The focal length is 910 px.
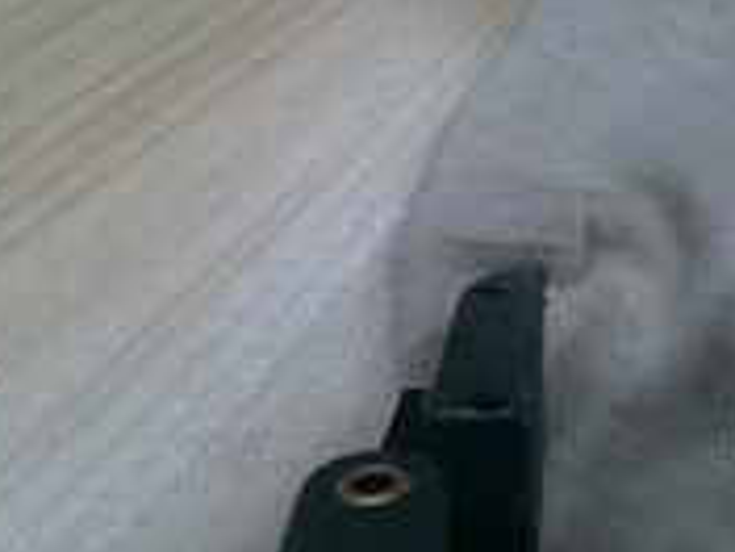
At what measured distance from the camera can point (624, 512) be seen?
0.09 meters

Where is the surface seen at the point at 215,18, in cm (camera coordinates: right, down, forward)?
(-2.3, -4.0, 14.9)

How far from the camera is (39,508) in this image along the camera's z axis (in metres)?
0.12

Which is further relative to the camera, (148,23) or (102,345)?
(148,23)

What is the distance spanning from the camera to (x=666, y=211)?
0.11m

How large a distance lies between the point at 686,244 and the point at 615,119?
0.074 feet

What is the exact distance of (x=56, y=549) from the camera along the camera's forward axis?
0.377 feet

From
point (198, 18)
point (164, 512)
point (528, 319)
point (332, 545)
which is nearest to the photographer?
point (332, 545)

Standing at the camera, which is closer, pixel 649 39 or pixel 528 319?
pixel 528 319

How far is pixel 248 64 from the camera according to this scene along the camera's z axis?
14.5 cm

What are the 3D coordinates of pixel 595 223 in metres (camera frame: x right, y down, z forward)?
(0.028, -0.006, 0.109)

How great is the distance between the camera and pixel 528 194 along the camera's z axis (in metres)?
0.11

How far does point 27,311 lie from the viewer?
130mm

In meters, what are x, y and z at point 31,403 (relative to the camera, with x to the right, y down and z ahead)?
(-0.041, 0.016, 0.124)

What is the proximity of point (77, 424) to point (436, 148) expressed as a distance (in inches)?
2.29

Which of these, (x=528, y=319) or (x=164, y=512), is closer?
(x=528, y=319)

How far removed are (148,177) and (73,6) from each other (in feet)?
0.12

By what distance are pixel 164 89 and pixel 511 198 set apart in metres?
0.06

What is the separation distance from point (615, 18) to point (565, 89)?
0.67 inches

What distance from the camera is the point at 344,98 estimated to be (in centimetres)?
14.0

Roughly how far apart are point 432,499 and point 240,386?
0.197 feet

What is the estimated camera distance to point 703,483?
3.61 inches

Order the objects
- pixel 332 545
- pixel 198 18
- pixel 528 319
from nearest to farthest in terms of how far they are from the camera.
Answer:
1. pixel 332 545
2. pixel 528 319
3. pixel 198 18
